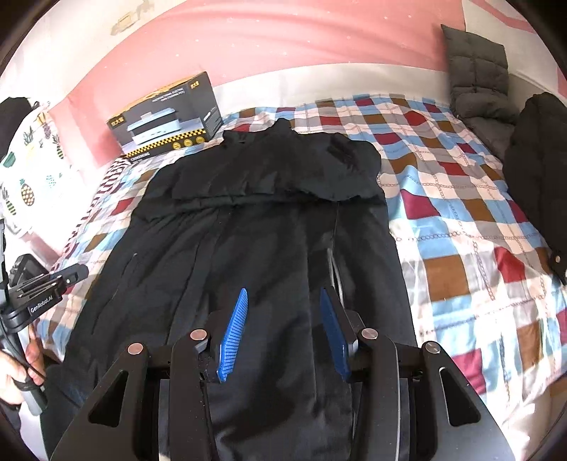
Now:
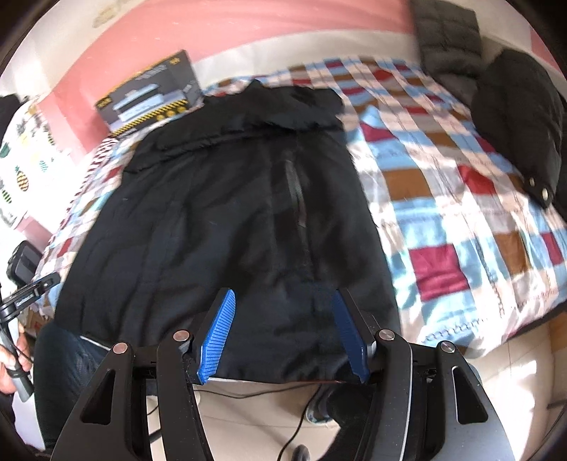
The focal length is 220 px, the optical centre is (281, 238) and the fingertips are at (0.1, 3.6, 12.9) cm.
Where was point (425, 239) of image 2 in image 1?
[457, 347]
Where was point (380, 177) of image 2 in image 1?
[421, 269]
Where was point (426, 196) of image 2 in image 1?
[464, 294]
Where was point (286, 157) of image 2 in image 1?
[326, 245]
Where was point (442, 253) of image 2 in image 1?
[469, 359]
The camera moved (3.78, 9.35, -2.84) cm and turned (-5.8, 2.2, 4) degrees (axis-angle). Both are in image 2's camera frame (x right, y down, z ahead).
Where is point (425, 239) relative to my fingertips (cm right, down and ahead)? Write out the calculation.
In image 1: (457, 347)
Lens distortion: too large to triangulate
Depth by eye ~ 21.7 cm
Right of the camera ~ 16.8 cm
Down from the camera ~ 0.1 cm
From the fingertips = (right, down, depth) - fingertips = (16.8, 0.1, 21.7) - (0.1, 3.6, 12.9) = (16.7, -3.5, 8.8) cm
If I closed now, would that point be between the fingertips? no
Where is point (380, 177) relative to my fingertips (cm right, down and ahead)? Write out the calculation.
In image 1: (421, 269)
Lens distortion: too large to triangulate
Depth by eye ~ 29.4 cm
Right of the camera ~ 14.6 cm
Down from the camera ~ -9.0 cm
From the fingertips = (right, down, depth) - fingertips = (14.6, -9.0, 29.4) - (0.1, 3.6, 12.9) = (14.5, -12.6, 16.5) cm
If I closed now, would that point be between the fingertips? no
